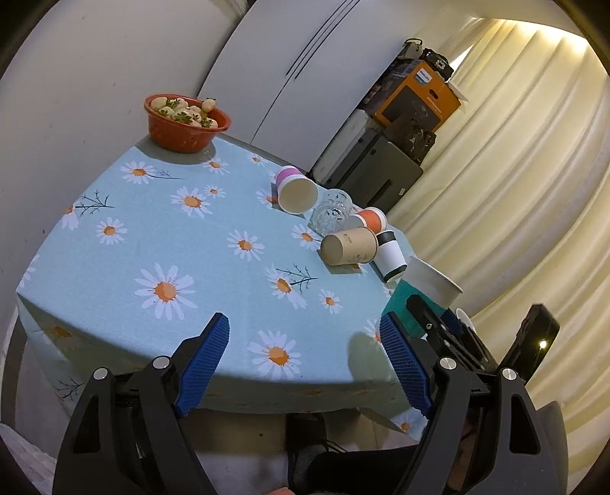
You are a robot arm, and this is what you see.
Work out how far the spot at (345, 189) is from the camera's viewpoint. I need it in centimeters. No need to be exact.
137 cm

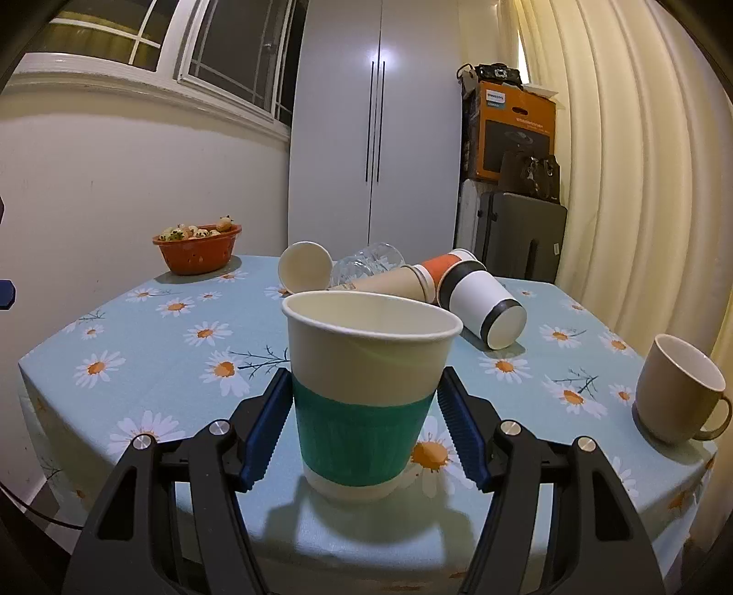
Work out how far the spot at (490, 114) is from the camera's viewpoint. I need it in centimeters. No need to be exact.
104 cm

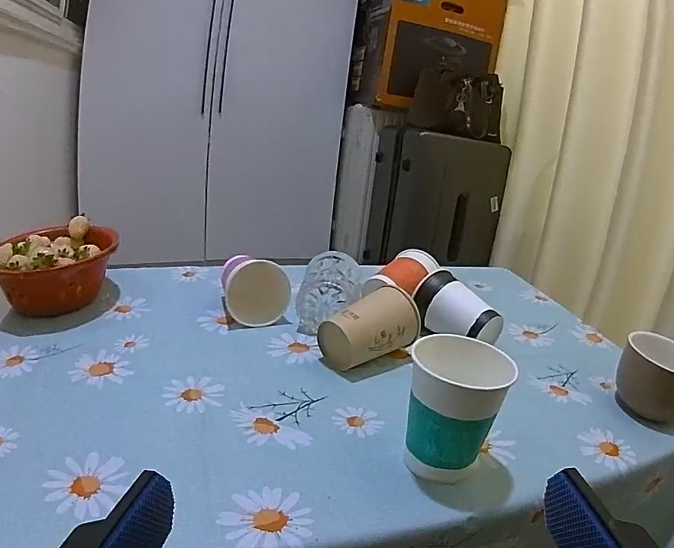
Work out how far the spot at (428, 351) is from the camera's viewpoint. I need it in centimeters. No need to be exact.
33 cm

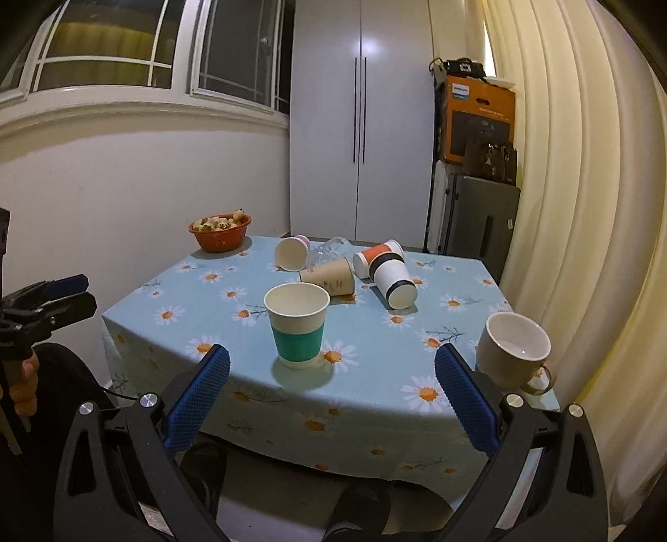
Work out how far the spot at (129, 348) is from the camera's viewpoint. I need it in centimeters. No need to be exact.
36 cm

